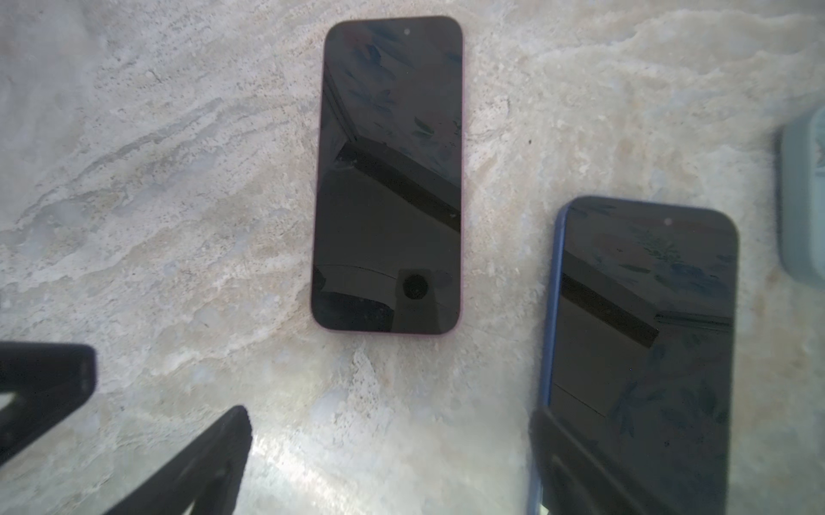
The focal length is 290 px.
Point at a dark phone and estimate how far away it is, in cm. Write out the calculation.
Pixel: (388, 206)
Edges: (318, 171), (461, 176)
Size in the image = √((461 - 318)² + (176 - 171)²) = 143 px
True size ≈ 6.9 cm
Depth = focal length × true size / size in the image = 290 × 6.9 / 143 = 14.0 cm
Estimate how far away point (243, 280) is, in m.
0.148
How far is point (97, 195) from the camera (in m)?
0.161
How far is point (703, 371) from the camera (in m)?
0.118
